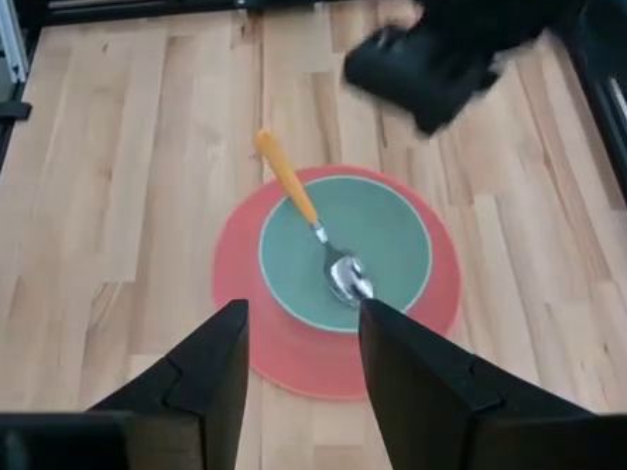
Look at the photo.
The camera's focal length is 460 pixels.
Question: Is it the case that the spoon at x=348, y=275 lies farther from the camera than the spot at x=408, y=163?
Answer: no

Question: How much extra distance from the camera does the spot at x=242, y=61 have compared with the spot at x=174, y=218?
Answer: 10.1 centimeters

Question: How far into the scene is the spot at x=13, y=393, counting from the camera?
Answer: 42.1 centimeters

Question: which one is more distant the spot at x=141, y=319 or the spot at x=26, y=146
Answer: the spot at x=26, y=146

Question: Please report the distance between the lens and the spot at x=489, y=338.
Answer: 45.5 centimeters

Question: What's the as-the-crow-flies distance from the spot at x=141, y=319 to the spoon at x=348, y=275?
Answer: 21.6 centimeters

